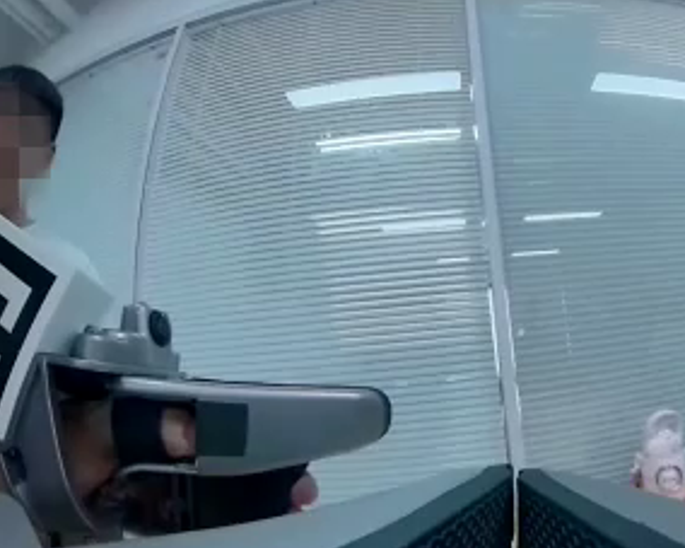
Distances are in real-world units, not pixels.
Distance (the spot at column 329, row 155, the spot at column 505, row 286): 58.4 centimetres
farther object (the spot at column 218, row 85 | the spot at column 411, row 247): the spot at column 218, row 85
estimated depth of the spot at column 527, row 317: 78.1 centimetres
